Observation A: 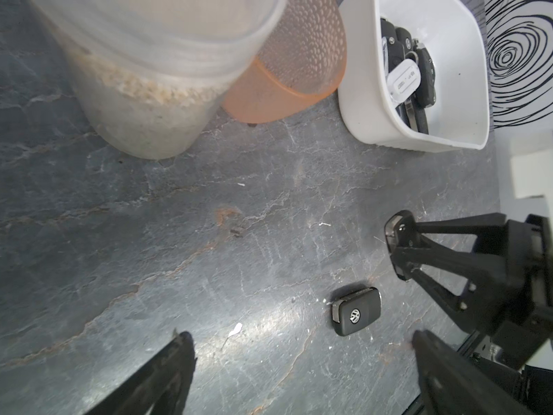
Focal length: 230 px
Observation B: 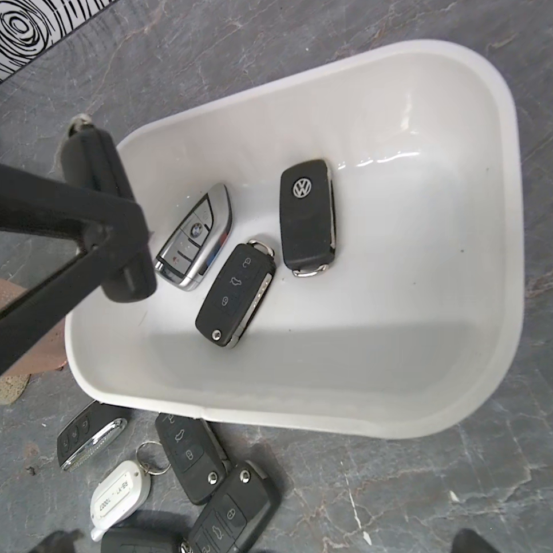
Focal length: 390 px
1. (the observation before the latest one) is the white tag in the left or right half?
right
